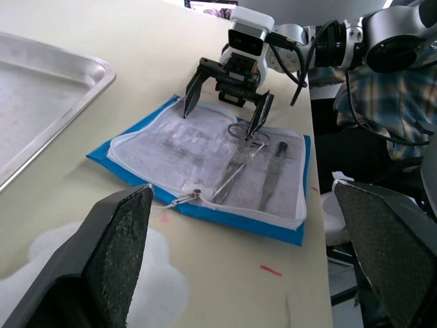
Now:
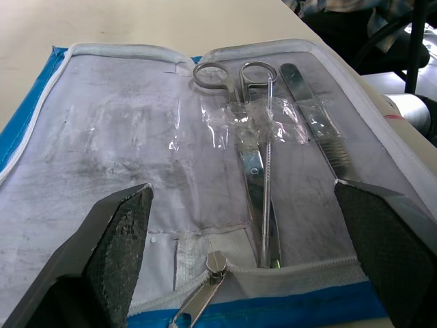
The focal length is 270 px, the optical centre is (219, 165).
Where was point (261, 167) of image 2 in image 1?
[235, 172]
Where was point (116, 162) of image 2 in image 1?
[179, 145]
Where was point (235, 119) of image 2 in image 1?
[237, 151]
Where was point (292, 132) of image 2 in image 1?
[259, 165]
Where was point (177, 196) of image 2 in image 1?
[195, 167]
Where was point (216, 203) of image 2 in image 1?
[209, 176]
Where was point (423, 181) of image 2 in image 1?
[302, 205]
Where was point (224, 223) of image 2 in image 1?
[209, 184]
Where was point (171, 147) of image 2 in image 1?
[203, 150]
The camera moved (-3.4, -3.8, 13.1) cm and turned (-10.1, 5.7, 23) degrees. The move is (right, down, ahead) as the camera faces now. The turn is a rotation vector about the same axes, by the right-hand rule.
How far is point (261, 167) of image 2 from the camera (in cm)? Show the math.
Match in image 1: (235, 172)
Lens distortion: small
With the camera's turn undone = (235, 172) rotated by (10.1, -5.7, -23) degrees = (201, 124)
Disparity in x = 201 - 261 = -60 px
Pixels from centre = 201 - 219 = -18 px
Depth = (focal length * move right - pixels from centre * move ahead) / disparity = (270 * (-3.4) - (-18) * 13.1) / (-60) = (-918 - (-235.8)) / (-60) = -682.2 / (-60) = 11.4 cm
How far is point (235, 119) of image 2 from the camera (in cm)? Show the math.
Match in image 1: (237, 151)
Lens distortion: small
With the camera's turn undone = (237, 151) rotated by (10.1, -5.7, -23) degrees = (194, 103)
Disparity in x = 194 - 235 = -41 px
Pixels from centre = 194 - 219 = -25 px
Depth = (focal length * move right - pixels from centre * move ahead) / disparity = (270 * (-3.4) - (-25) * 13.1) / (-41) = (-918 - (-327.5)) / (-41) = -590.5 / (-41) = 14.4 cm
